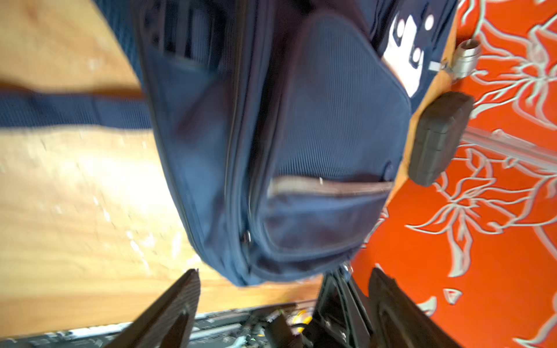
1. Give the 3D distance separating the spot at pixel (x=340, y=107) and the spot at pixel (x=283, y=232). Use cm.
approx 10.0 cm
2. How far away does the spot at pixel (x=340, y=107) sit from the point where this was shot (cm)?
Around 15.4 cm.
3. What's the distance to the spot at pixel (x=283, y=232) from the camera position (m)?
It's roughly 0.143 m from the lens.
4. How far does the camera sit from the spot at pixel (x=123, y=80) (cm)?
Estimated at 15.0 cm.
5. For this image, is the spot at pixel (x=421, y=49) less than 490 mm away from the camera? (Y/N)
Y
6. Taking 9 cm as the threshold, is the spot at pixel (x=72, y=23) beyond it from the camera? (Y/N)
Y
